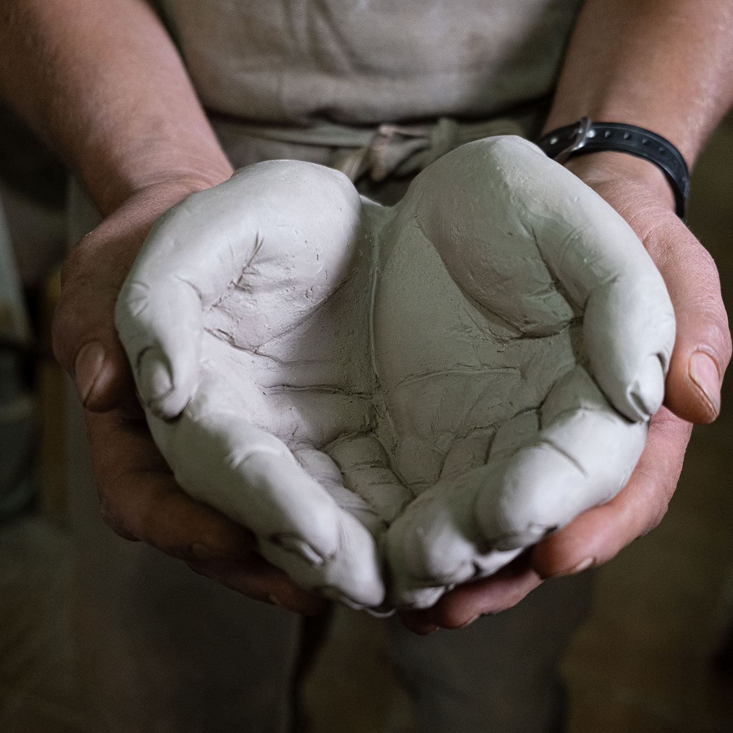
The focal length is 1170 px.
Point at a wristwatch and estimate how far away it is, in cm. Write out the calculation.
Pixel: (624, 144)
Edge pixels: (541, 136), (689, 172)
Apparent size = sqrt((689 - 541)^2 + (172 - 136)^2) = 152 px
Actual size ≈ 7.0 cm
Depth = focal length * actual size / apparent size = 1170 * 7.0 / 152 = 53.9 cm
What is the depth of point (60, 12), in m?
0.566
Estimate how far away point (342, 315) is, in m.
0.524
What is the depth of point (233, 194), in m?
0.458
